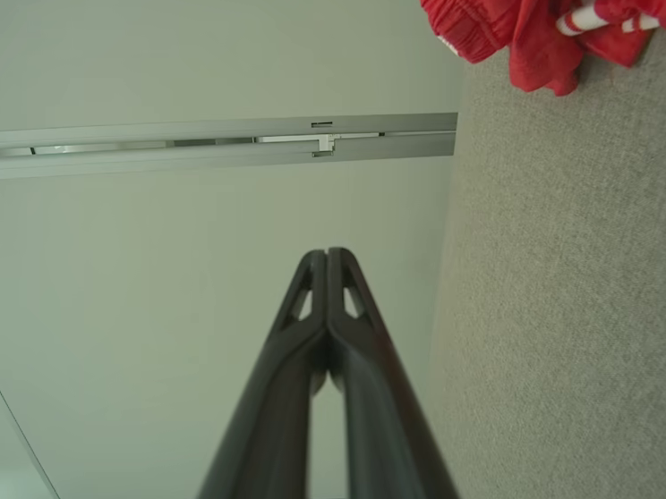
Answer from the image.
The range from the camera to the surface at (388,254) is 65.1 cm.
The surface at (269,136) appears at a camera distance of 54.2 cm.
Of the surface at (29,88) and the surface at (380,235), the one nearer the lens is the surface at (29,88).
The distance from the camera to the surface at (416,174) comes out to 59.1 cm.
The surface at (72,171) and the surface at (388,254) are 44.1 cm apart.
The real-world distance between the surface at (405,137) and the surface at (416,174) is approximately 5.9 cm.
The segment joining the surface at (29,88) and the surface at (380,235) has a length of 48.3 cm.
